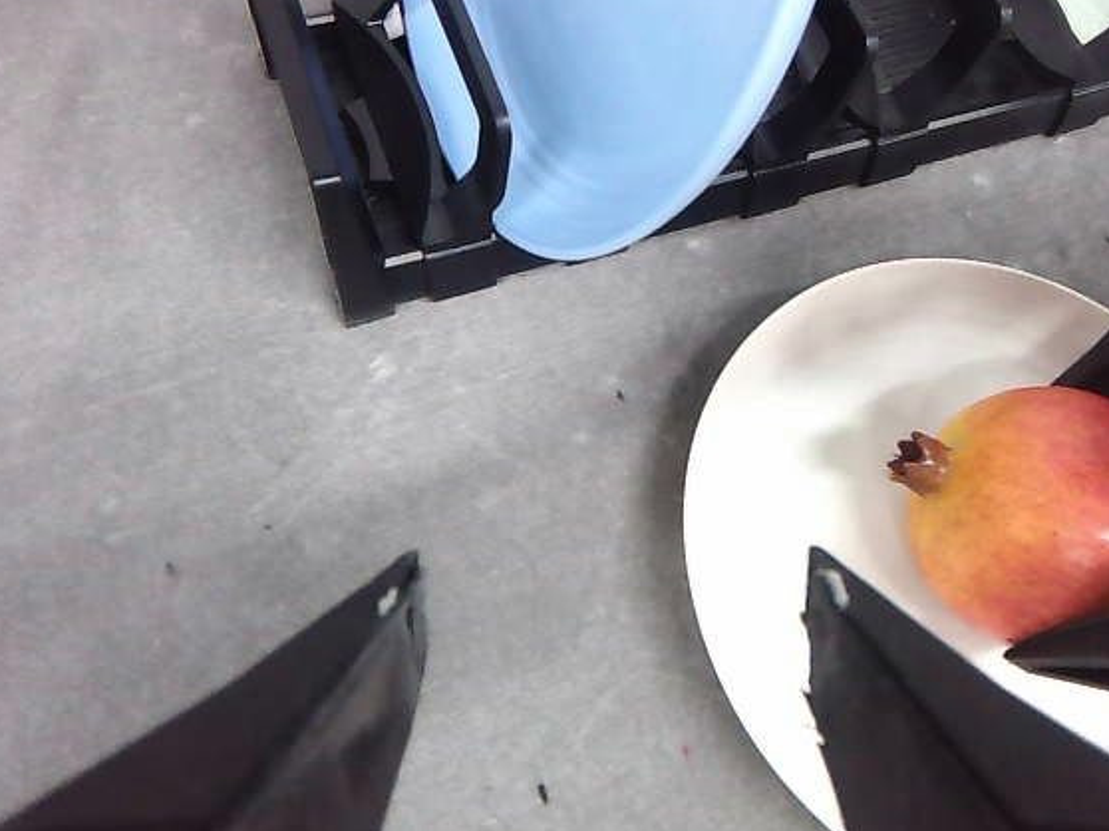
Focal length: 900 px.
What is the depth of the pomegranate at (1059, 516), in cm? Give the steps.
Real size ≈ 6.4 cm
Edge pixels: (1022, 388), (1088, 615)
Apparent size = √((1088 − 1022)² + (615 − 388)²) = 236 px
Distance from the camera = focal length × real size / apparent size = 900 × 6.4 / 236 = 24.4 cm
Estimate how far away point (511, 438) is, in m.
0.302
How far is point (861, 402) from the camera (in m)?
0.323
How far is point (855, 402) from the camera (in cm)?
32.2
